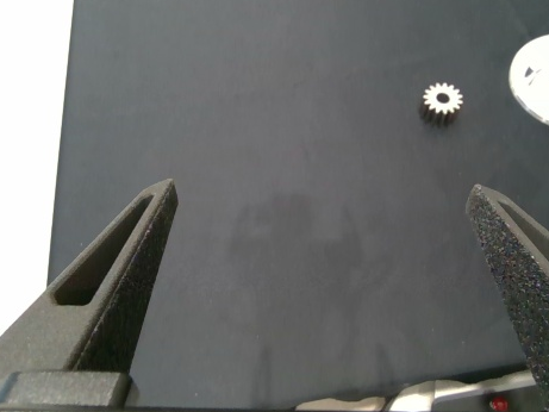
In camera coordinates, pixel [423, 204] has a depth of 40.1 centimetres.
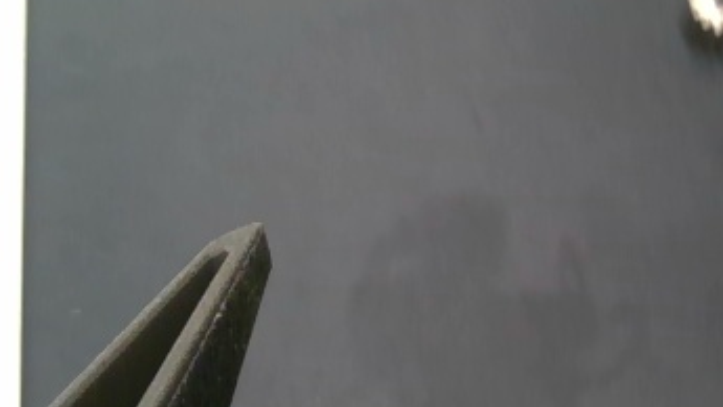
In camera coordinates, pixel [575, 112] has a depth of 40.8 centimetres.
